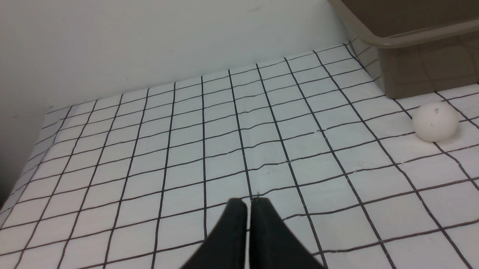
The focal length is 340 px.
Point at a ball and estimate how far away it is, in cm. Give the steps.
Pixel: (436, 117)
Opposite edges: (435, 101), (435, 141)
Size in the image = 141 - 101 = 40 px
True size ~ 4.0 cm
Distance from the camera = focal length * true size / size in the image = 340 * 4.0 / 40 = 34.0 cm
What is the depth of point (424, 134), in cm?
34.2
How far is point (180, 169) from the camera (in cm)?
40.4
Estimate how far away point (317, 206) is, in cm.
31.6
